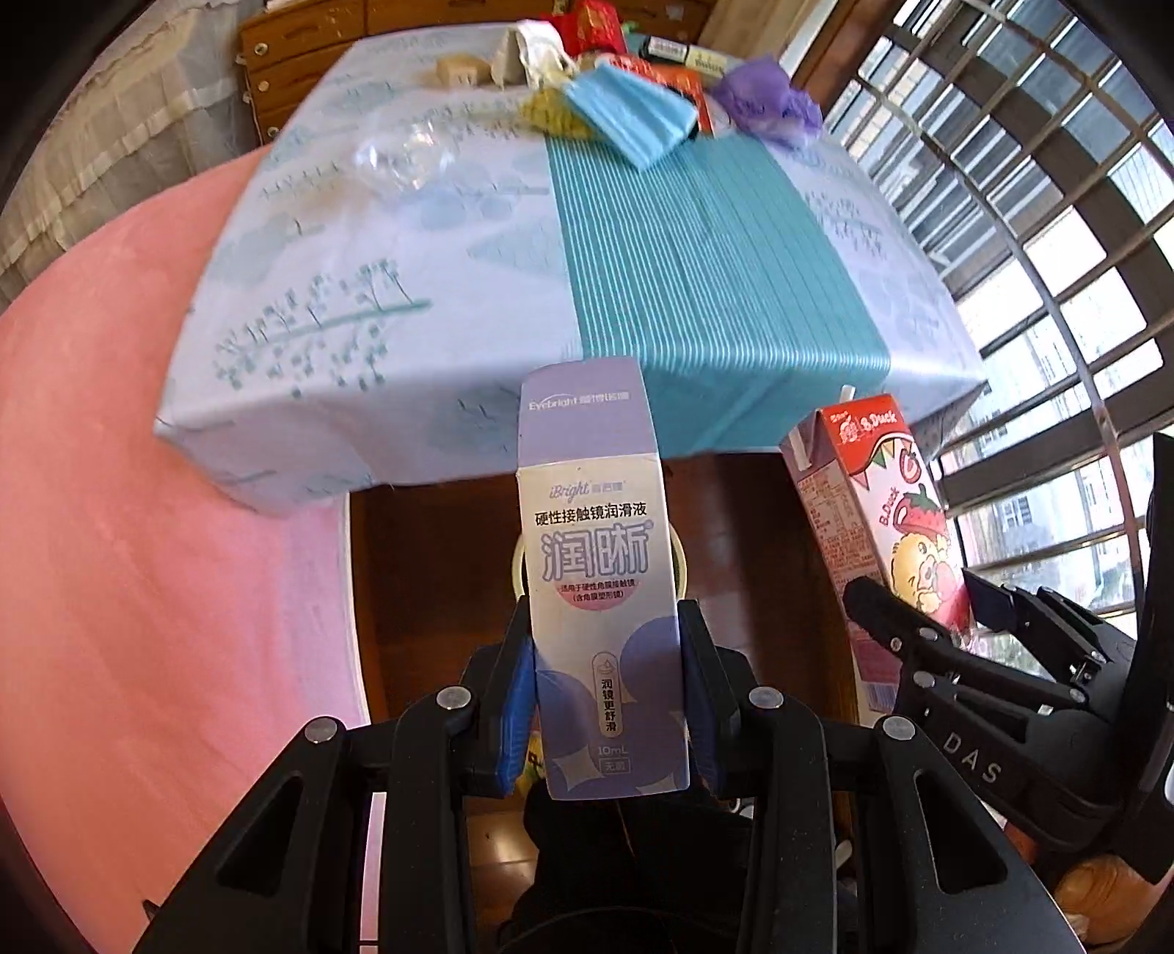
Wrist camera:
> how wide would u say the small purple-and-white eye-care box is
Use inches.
1.3
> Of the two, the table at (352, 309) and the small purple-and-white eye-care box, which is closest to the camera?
small purple-and-white eye-care box
